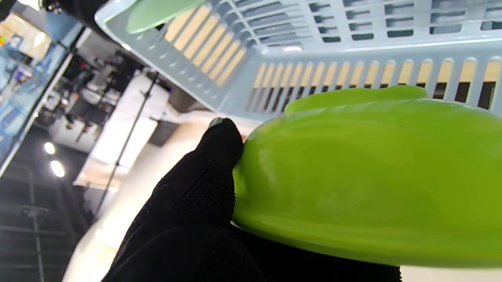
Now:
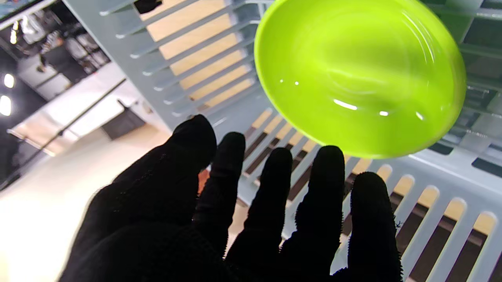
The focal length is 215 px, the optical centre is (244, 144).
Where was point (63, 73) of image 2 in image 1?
[91, 120]
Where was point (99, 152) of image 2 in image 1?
[156, 159]
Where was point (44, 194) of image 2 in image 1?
[134, 201]
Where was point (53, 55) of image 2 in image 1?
[77, 108]
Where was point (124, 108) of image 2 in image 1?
[157, 121]
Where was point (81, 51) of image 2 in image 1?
[95, 96]
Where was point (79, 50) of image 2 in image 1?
[93, 97]
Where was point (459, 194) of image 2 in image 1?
[387, 59]
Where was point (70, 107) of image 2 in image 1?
[110, 146]
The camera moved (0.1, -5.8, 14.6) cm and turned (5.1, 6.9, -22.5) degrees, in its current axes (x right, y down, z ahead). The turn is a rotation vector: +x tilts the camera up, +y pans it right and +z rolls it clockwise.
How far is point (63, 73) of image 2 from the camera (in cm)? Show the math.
Match in image 1: (91, 120)
Lens distortion: small
With the camera's turn undone = (91, 120) rotated by (-5.1, -6.9, 22.5) degrees = (72, 71)
Parallax in x = 72 − 63 = 9 px, too small to triangulate
Depth by eye ≈ 276.8 cm
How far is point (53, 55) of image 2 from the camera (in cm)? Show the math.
Match in image 1: (77, 108)
Lens distortion: small
With the camera's turn undone = (77, 108) rotated by (-5.1, -6.9, 22.5) degrees = (63, 54)
Parallax in x = 63 − 53 = 10 px
Pixels from centre = 63 − 244 = -181 px
Depth = (focal length × move right − pixels from centre × move ahead) / parallax = (215 × 0.1 − (-181) × 14.6) / 10 = (21.5 − (-2642.6)) / 10 = 2664.1 / 10 = 266.4 cm
